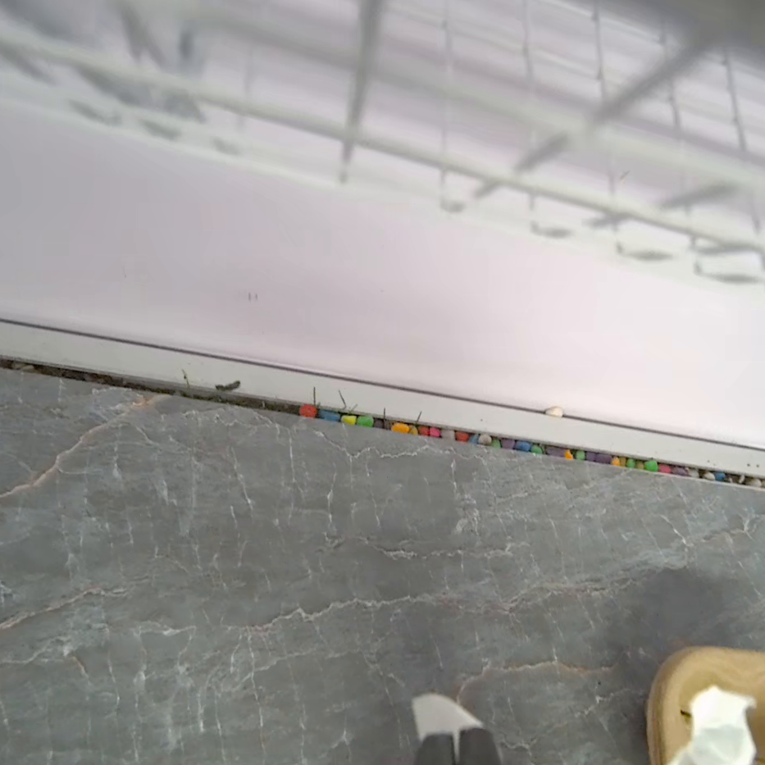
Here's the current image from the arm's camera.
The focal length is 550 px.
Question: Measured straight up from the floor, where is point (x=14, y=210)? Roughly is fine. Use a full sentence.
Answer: Measured up from the floor, point (x=14, y=210) is at 75 millimeters.

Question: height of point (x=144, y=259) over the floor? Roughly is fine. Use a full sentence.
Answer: Point (x=144, y=259) is 58 millimeters above the floor.

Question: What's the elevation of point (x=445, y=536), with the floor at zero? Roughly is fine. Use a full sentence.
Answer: Relative to the floor, the height of point (x=445, y=536) is 0 millimeters.

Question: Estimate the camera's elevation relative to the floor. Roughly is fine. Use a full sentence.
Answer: The camera is 309 millimeters above the floor.

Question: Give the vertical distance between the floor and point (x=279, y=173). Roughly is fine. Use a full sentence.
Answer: Point (x=279, y=173) is 125 millimeters above the floor.

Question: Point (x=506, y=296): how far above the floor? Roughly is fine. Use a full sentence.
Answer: Measured up from the floor, point (x=506, y=296) is at 83 millimeters.

